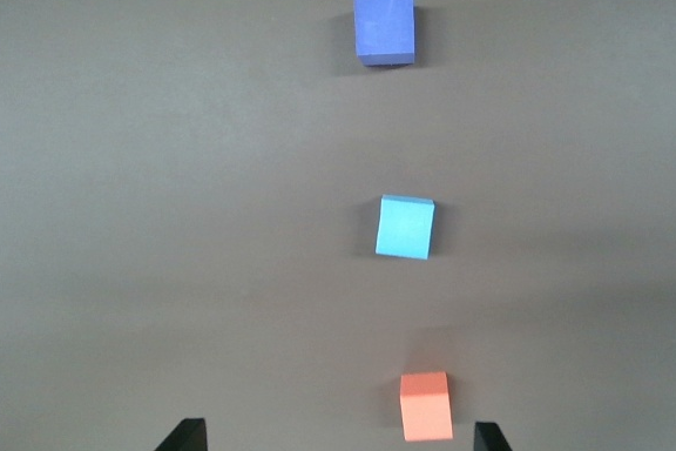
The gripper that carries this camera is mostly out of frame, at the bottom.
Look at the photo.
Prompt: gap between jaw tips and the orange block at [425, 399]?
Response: Around 422 millimeters.

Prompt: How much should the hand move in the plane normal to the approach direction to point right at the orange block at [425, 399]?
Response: Right by 77 millimeters, then down by 152 millimeters.

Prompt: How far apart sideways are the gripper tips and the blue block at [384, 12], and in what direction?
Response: Right by 23 millimeters.

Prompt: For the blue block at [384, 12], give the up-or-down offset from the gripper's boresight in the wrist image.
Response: Up by 276 millimeters.

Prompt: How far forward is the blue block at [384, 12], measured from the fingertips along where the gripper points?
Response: Around 318 millimeters.

